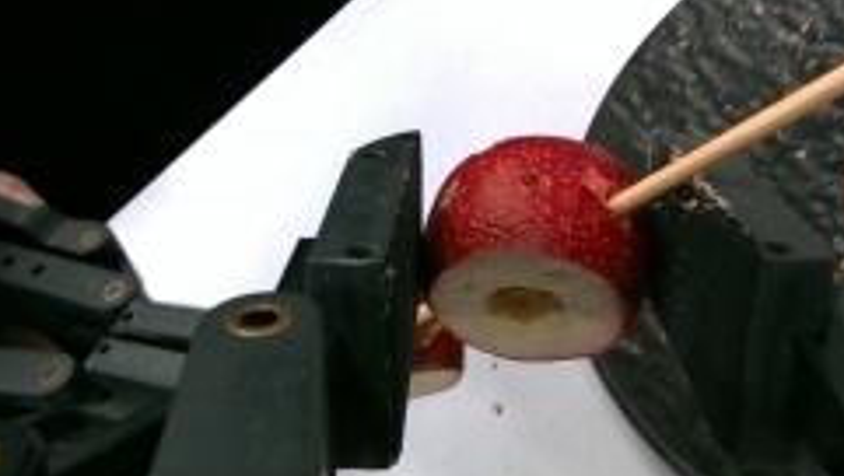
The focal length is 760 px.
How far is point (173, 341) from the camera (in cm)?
17.8
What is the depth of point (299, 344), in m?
0.065
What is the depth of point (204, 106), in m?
0.939
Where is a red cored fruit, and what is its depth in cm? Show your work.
Pixel: (537, 253)
Edge pixels: (429, 248), (646, 248)
Size in the image = 646 - 429 = 217 px
Real size ~ 2.7 cm
Distance from the camera = focal length * real size / size in the image = 760 * 2.7 / 217 = 9.5 cm
